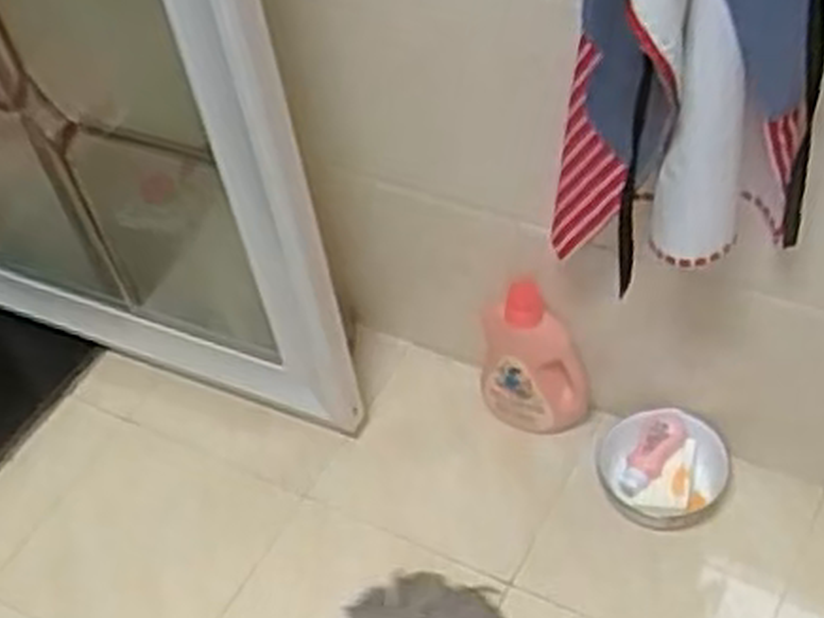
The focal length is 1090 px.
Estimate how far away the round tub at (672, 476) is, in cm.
141.5
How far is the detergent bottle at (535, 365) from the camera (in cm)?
144.3
